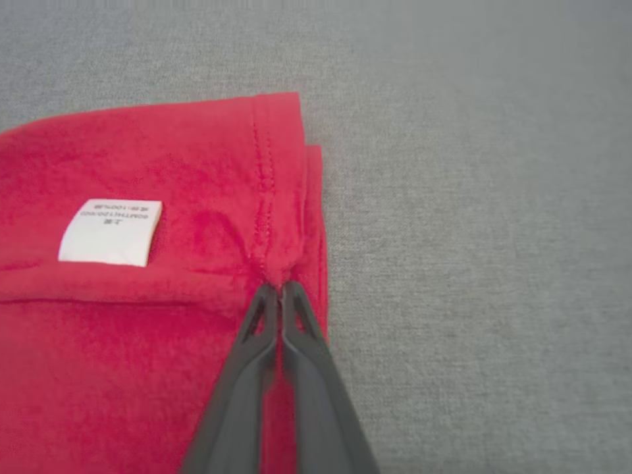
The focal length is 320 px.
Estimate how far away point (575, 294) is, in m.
0.110
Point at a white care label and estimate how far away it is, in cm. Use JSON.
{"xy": [112, 232], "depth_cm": 10.4}
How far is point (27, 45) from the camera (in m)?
0.174
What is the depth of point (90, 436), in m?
0.094
